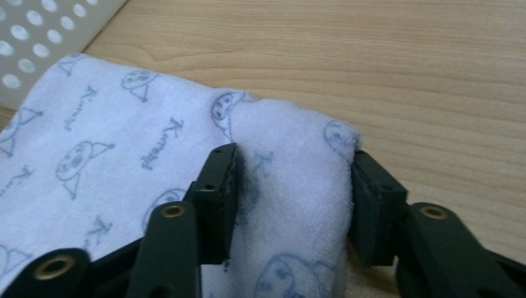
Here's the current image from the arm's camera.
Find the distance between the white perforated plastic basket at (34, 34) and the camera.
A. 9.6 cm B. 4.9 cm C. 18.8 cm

C.

